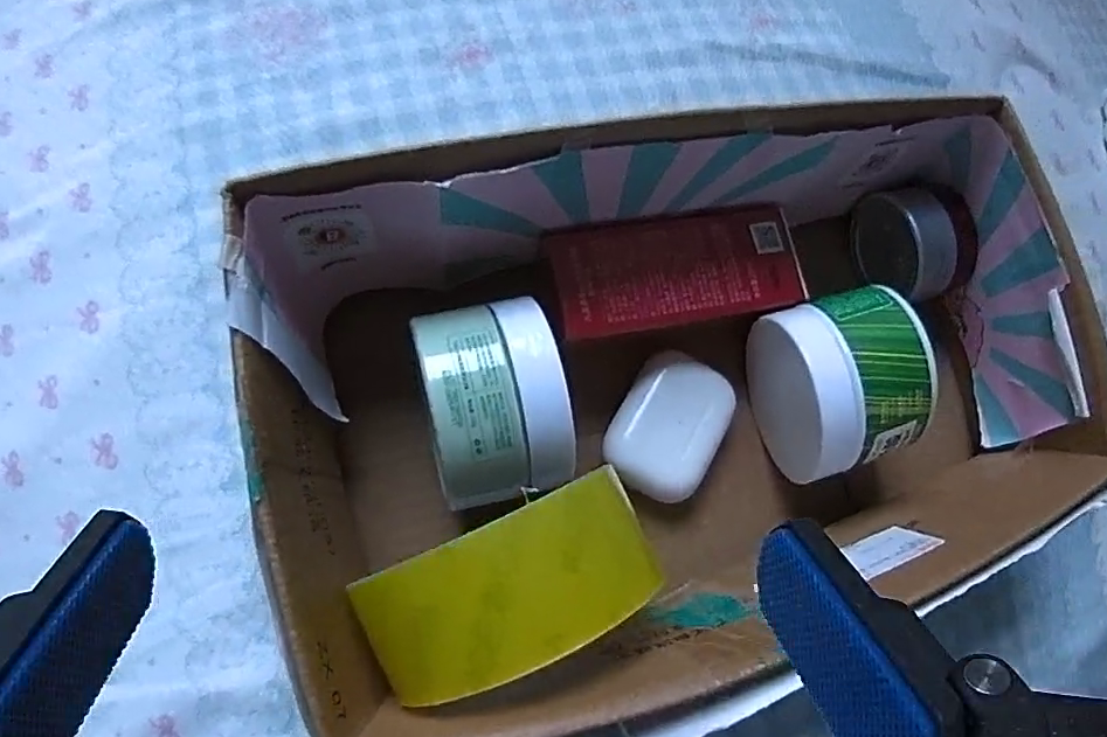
- Which way in the image should the red-and-silver jar at (914, 242) be dragged so it ends up nearer the pale green jar at (492, 401), left or right?
= left
- In the camera's image, would moving the green striped jar at (842, 379) straight to the right head it toward the yellow tape roll?
= no
- A helper must lay a rope straight from the camera to one object. Which requires the longest rope, the red-and-silver jar at (914, 242) or the yellow tape roll?
= the red-and-silver jar
- If the red-and-silver jar at (914, 242) and the pale green jar at (492, 401) were packed into a tray keeping their left-to-right order from the photo, which end would the red-and-silver jar at (914, 242) go in, right or left?
= right
- If the photo were flipped upside down, which of the red-and-silver jar at (914, 242) or the pale green jar at (492, 401) would end up nearer the top edge?
= the pale green jar
